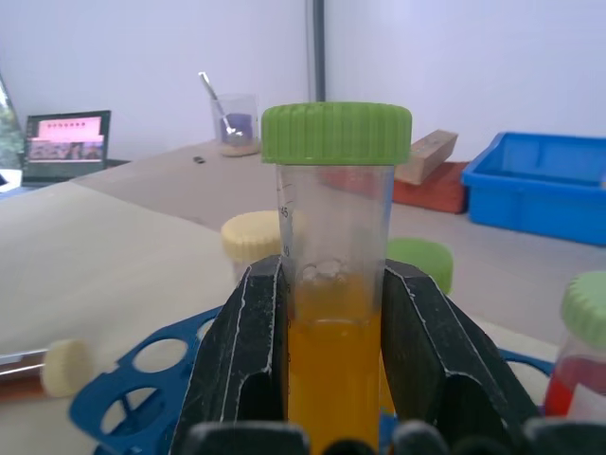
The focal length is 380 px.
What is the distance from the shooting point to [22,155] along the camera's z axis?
3.482 feet

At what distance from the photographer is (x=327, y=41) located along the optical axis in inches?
36.83

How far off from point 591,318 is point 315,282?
3.88 inches

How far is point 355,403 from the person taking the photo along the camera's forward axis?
89 mm

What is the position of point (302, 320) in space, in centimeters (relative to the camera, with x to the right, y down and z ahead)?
(0.0, 2.1, 8.3)

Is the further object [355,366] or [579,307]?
[579,307]

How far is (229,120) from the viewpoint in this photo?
72.1cm

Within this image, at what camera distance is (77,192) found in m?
0.581

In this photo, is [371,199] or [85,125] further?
[85,125]

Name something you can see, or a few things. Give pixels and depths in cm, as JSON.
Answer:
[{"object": "yellow tube", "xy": [333, 283], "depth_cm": 8.0}]

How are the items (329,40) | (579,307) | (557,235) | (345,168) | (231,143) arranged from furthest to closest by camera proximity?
(329,40)
(231,143)
(557,235)
(579,307)
(345,168)

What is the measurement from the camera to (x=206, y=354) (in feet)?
0.198

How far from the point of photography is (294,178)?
7.6 cm

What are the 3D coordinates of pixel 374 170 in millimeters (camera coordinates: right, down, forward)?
(15, -11, 74)

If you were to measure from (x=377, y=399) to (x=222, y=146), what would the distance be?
0.702 metres

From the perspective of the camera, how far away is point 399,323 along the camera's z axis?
0.253ft
